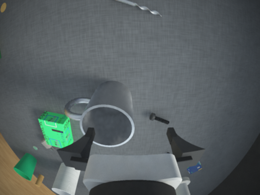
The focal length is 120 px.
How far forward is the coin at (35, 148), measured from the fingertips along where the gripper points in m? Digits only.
0.073
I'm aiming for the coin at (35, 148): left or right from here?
left
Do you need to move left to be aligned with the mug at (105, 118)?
yes
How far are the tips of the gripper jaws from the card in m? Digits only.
0.386
